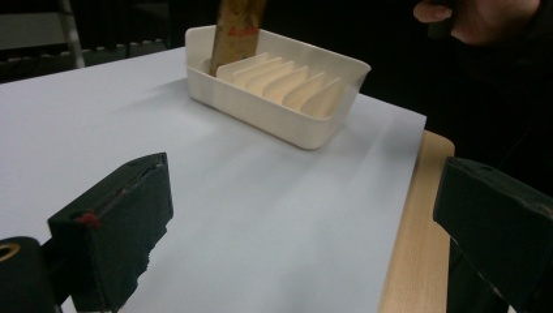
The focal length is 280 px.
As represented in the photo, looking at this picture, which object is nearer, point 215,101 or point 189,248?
point 189,248

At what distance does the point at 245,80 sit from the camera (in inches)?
15.14

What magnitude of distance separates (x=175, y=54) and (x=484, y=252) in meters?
0.596

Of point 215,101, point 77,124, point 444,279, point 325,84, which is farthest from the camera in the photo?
point 325,84

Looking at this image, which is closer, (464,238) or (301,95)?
(464,238)

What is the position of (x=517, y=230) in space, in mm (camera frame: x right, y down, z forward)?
(54, 17, 63)

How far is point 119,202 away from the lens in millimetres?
63

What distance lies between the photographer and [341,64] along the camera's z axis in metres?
0.411

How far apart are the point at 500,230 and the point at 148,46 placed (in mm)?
2793

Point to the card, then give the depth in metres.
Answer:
(236, 29), 0.379 metres

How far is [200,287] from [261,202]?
0.098 meters

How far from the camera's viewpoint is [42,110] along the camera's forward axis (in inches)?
13.11

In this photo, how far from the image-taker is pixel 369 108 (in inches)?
19.93

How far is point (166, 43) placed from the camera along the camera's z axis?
2.478 m

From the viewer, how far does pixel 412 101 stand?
0.622 meters

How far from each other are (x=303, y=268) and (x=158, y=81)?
1.219 ft

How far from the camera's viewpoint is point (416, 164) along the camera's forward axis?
415 millimetres

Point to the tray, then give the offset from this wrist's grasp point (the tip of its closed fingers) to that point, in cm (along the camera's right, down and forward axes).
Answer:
(274,114), offset (-1.2, -5.9, 23.2)

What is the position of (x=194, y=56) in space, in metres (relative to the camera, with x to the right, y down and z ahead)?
(-0.117, -0.144, 0.406)
